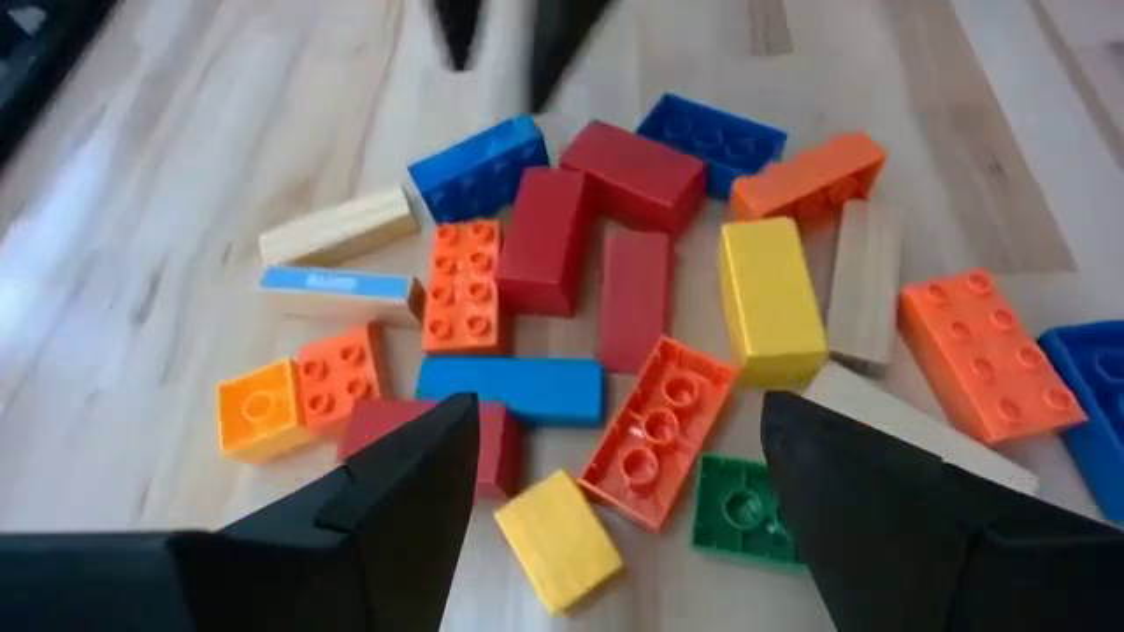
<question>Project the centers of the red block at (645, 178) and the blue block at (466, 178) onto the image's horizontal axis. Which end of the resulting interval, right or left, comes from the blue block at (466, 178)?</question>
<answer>left</answer>
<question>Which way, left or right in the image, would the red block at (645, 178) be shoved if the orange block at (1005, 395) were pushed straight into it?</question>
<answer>left</answer>
